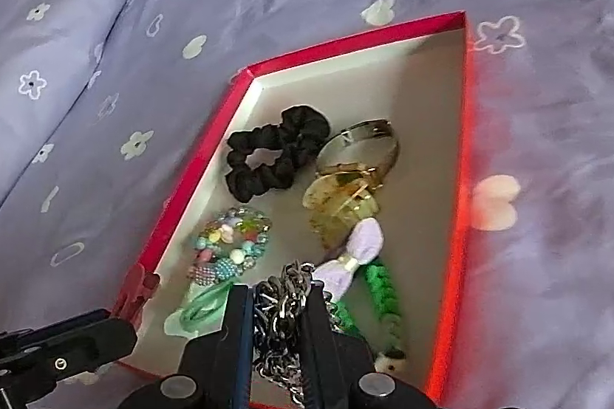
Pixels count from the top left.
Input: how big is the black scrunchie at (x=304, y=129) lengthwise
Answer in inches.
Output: About 3.3 in.
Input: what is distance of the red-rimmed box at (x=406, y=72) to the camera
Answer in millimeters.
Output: About 327 mm.
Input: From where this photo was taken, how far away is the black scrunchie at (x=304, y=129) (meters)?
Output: About 0.322 m.
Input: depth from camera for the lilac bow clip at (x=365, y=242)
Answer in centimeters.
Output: About 21.2 cm.
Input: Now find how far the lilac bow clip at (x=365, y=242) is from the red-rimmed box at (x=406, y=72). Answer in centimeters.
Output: About 17.0 cm.
